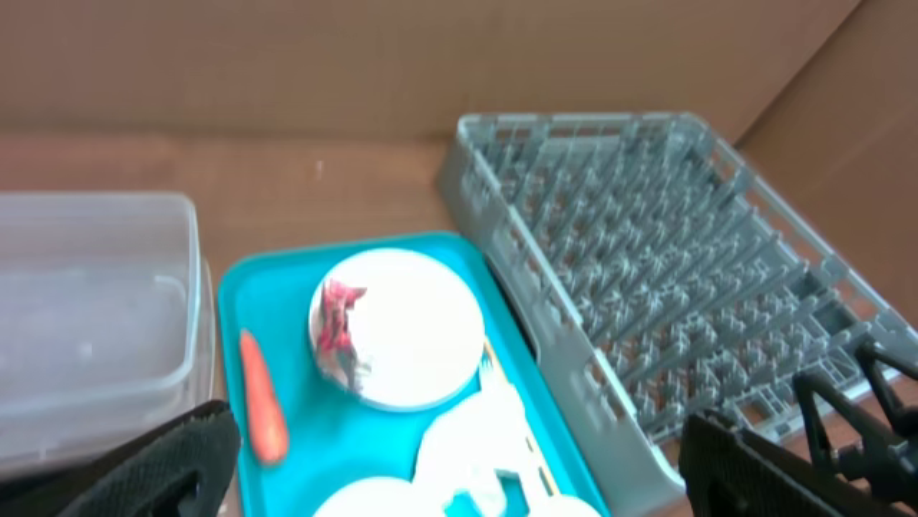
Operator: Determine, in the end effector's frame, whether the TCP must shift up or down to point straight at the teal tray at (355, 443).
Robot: Down.
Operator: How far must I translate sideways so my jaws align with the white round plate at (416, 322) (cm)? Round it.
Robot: 5 cm left.
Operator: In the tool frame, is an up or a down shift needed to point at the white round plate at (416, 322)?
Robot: Down.
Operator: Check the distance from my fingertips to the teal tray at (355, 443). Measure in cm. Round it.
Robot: 37 cm.
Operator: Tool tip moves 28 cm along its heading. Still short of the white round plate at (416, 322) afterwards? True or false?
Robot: True.
